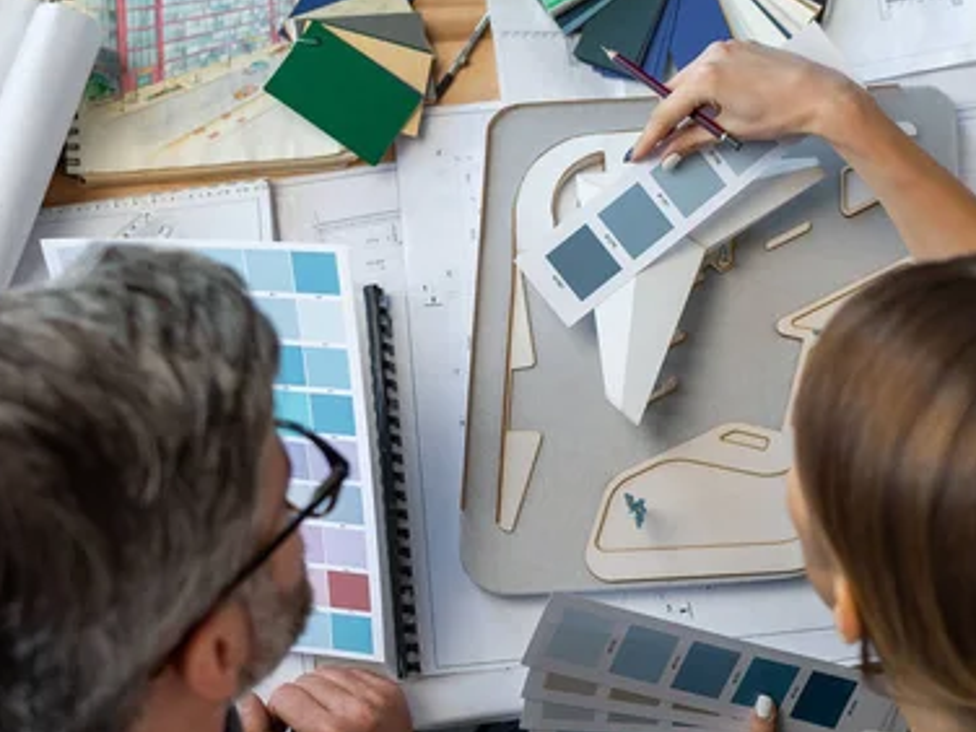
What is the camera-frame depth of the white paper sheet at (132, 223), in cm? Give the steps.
Edge pixels: (25, 248), (275, 208)
Real size parallel to the image plane ~ 23.2 cm
Size in the image = sqrt((275 - 25)**2 + (248 - 208)**2) = 253 px
Focal length ~ 1320 px
Depth = focal length * real size / size in the image = 1320 * 23.2 / 253 = 121.0 cm
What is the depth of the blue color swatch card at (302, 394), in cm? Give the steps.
Edge pixels: (107, 241), (386, 663)
Real size parallel to the image plane ~ 42.3 cm
Size in the image = sqrt((386 - 107)**2 + (663 - 241)**2) = 506 px
Depth = focal length * real size / size in the image = 1320 * 42.3 / 506 = 110.3 cm
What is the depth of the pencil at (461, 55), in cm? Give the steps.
Edge pixels: (489, 19), (431, 101)
Real size parallel to the image plane ~ 9.4 cm
Size in the image = sqrt((489 - 431)**2 + (101 - 19)**2) = 100 px
Depth = focal length * real size / size in the image = 1320 * 9.4 / 100 = 124.1 cm
